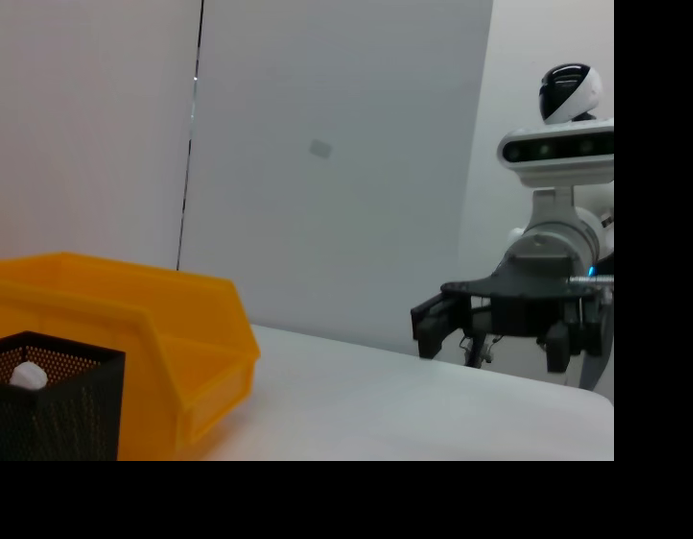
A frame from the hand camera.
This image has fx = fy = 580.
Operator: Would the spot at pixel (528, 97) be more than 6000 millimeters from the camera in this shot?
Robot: No
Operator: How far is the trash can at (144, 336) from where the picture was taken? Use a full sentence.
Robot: From the lens, the trash can at (144, 336) is about 389 millimeters away.
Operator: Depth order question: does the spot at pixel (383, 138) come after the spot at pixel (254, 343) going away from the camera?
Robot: Yes
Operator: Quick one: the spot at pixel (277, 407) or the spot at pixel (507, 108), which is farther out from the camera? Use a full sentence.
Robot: When the spot at pixel (507, 108) and the spot at pixel (277, 407) are compared by camera distance, the farther is the spot at pixel (507, 108).
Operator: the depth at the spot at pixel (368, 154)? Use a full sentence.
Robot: The range from the camera to the spot at pixel (368, 154) is 787 millimeters.
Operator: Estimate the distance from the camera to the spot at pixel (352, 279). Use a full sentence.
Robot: The spot at pixel (352, 279) sits 806 millimeters from the camera.
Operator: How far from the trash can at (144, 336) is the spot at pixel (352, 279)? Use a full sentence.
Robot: The spot at pixel (352, 279) and the trash can at (144, 336) are 452 millimeters apart.
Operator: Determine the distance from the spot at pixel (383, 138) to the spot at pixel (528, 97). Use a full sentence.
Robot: The Euclidean distance from the spot at pixel (383, 138) to the spot at pixel (528, 97) measures 1885 millimeters.
